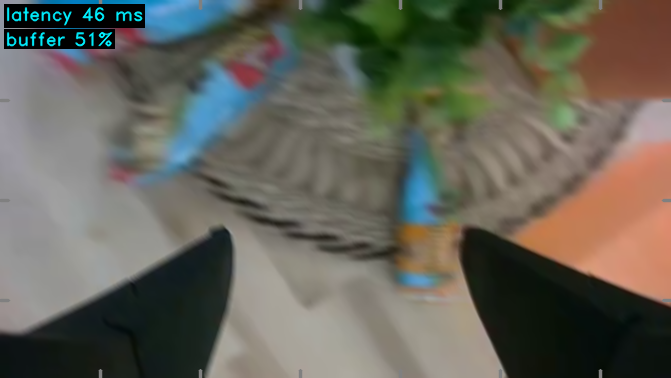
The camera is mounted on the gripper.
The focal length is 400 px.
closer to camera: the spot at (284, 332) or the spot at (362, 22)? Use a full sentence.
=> In the depth comparison of the spot at (284, 332) and the spot at (362, 22), the closer one is the spot at (362, 22).
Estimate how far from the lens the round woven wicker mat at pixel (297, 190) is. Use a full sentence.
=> The round woven wicker mat at pixel (297, 190) appears at a camera distance of 238 millimetres.
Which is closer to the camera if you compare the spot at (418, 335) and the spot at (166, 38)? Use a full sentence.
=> The spot at (418, 335) and the spot at (166, 38) differ in depth, and the closer of them is the spot at (166, 38).
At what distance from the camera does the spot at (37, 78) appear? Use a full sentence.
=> In this image, the depth of the spot at (37, 78) is roughly 207 millimetres.
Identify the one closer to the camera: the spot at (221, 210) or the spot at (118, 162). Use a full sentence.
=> Of the spot at (221, 210) and the spot at (118, 162), the shallower in depth is the spot at (118, 162).
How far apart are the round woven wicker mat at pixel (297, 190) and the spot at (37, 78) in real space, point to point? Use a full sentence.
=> The straight-line distance between the round woven wicker mat at pixel (297, 190) and the spot at (37, 78) is 155 millimetres.
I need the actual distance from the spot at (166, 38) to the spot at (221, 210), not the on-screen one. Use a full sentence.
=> The vector from the spot at (166, 38) to the spot at (221, 210) has a length of 98 millimetres.
